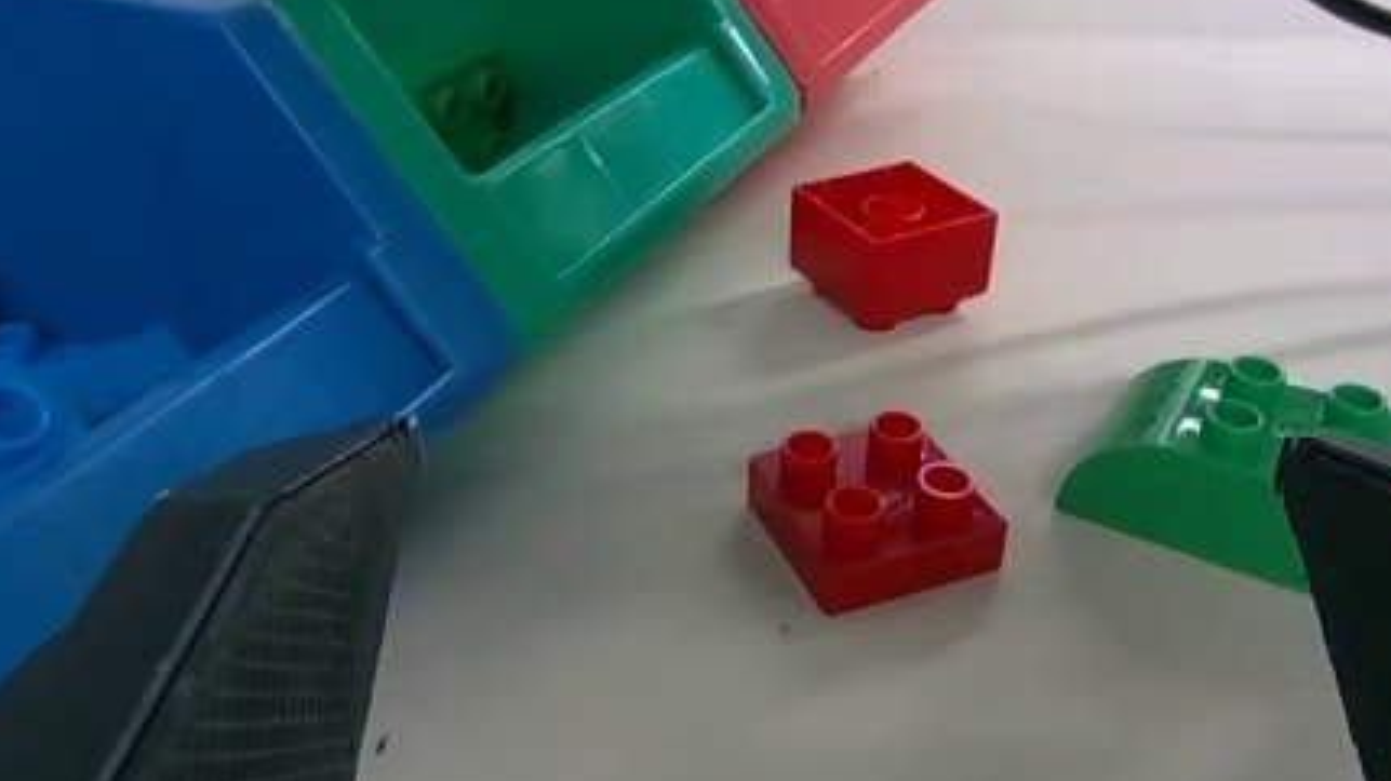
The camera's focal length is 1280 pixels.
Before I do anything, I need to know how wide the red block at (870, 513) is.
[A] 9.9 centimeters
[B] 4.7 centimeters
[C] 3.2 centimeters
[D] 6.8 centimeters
C
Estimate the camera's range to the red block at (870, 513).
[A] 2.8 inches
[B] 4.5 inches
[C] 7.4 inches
C
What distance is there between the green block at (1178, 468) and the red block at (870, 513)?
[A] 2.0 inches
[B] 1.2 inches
A
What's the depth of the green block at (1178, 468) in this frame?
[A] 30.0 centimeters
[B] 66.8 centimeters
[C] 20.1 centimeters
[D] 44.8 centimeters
C
